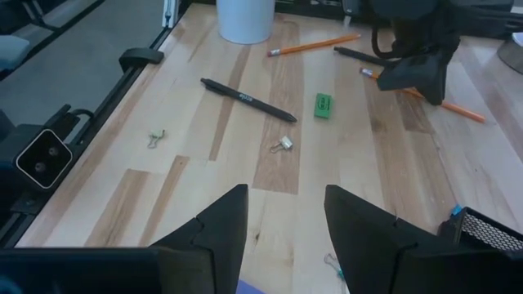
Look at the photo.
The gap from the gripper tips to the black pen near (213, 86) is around 27.8 cm.
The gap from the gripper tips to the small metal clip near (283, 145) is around 19.6 cm.
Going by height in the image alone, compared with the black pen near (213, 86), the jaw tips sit lower.
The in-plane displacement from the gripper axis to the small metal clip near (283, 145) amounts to 1.4 cm to the right and 4.8 cm down.
